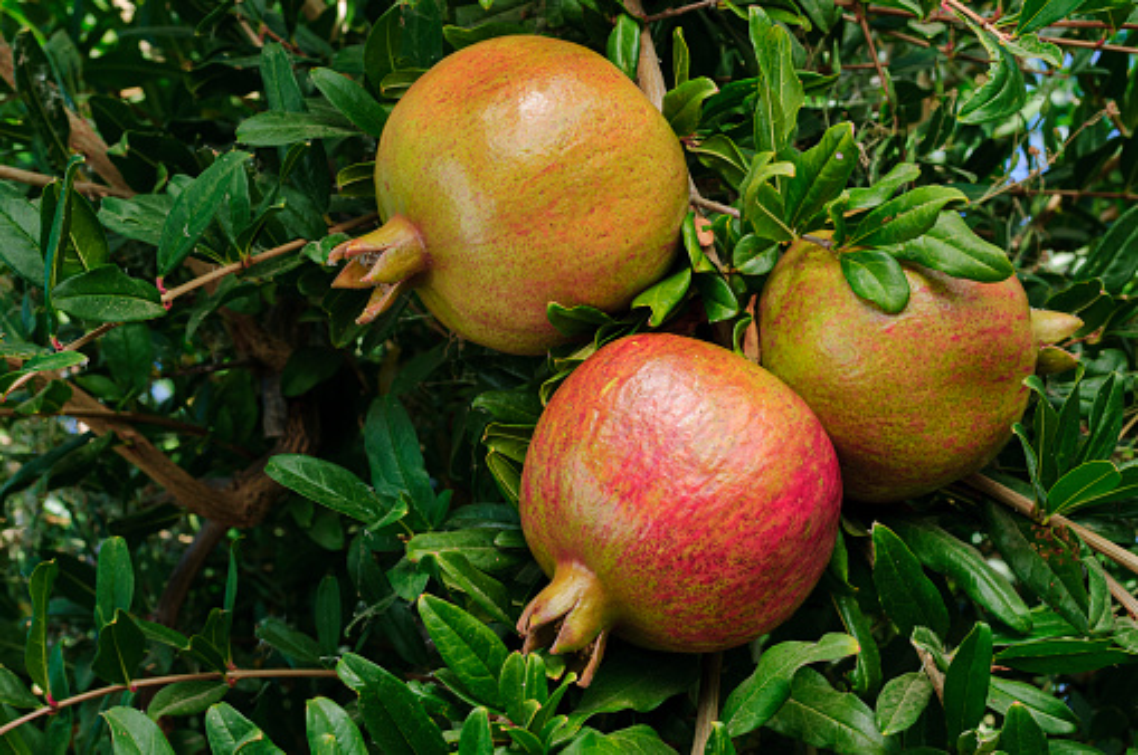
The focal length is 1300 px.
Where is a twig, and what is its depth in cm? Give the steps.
Position in the image: (255, 260)
Endpoints: (162, 298), (374, 213)
Size in the image = sqrt((374 - 162)^2 + (298 - 213)^2) = 228 px
Real size ≈ 6.9 cm
Distance from the camera = focal length * real size / size in the image = 1300 * 6.9 / 228 = 39.3 cm
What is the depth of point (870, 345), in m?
0.351
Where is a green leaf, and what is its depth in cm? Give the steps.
Position in the image: (774, 83)
Endpoints: (756, 5), (779, 150)
Size in the image = sqrt((779 - 756)^2 + (150 - 5)^2) = 147 px
Real size ≈ 4.2 cm
Distance from the camera = focal length * real size / size in the image = 1300 * 4.2 / 147 = 37.1 cm
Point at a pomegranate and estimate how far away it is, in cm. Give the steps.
Position in the image: (522, 193)
Endpoints: (338, 282), (665, 121)
Size in the image = sqrt((665 - 338)^2 + (282 - 121)^2) = 364 px
Real size ≈ 10.1 cm
Distance from the camera = focal length * real size / size in the image = 1300 * 10.1 / 364 = 36.1 cm
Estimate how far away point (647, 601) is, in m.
0.331
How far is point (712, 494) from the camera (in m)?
0.326
